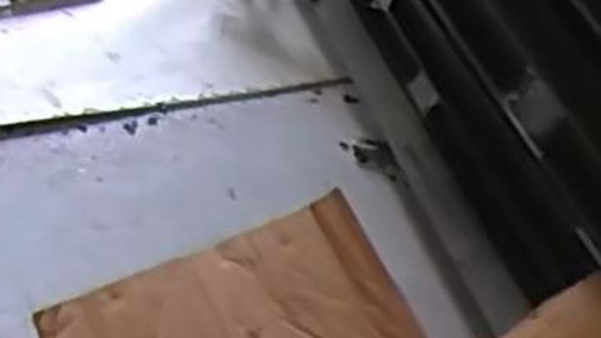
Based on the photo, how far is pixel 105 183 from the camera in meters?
1.080

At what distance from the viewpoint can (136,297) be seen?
2.579 ft

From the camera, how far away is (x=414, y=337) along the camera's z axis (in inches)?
31.53

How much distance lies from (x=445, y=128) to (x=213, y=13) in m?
0.339

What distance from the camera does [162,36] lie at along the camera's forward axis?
1.211 metres

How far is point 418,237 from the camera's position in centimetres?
104.3

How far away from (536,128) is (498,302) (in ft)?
0.746

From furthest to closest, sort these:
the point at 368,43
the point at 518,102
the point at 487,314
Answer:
the point at 368,43, the point at 487,314, the point at 518,102

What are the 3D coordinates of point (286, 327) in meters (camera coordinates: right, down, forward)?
(-0.011, 0.119, 0.799)

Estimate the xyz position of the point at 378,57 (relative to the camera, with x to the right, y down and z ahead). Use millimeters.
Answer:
(81, -117, 1124)

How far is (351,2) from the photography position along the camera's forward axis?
114.9 centimetres

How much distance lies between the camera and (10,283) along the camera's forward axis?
99.3 centimetres

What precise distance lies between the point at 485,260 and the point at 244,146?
0.945 ft

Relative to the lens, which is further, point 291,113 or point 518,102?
point 291,113

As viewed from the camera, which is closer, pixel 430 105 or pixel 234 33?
pixel 430 105

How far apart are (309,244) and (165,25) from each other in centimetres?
48.0

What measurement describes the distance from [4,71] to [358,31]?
1.298ft

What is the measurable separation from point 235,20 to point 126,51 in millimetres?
133

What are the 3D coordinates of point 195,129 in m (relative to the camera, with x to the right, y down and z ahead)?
(-0.113, -0.042, 1.130)

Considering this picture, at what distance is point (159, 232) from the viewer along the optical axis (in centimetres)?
105.8

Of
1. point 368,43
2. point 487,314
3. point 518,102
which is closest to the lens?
point 518,102

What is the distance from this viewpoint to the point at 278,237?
82.9 centimetres
